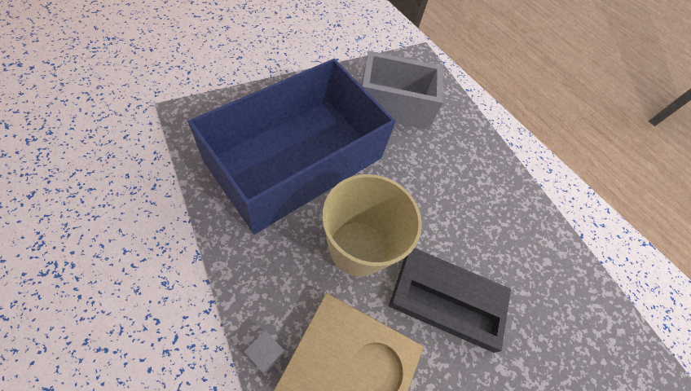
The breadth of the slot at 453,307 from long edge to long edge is 0.7 in.
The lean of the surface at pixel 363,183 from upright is 10°.
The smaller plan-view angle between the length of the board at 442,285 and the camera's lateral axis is 22°.
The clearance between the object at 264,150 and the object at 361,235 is 1.2 in.
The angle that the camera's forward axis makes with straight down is 30°.
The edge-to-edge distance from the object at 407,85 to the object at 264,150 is 0.6 in.
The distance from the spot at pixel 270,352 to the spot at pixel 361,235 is 5.6 in.
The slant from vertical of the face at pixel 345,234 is 90°.
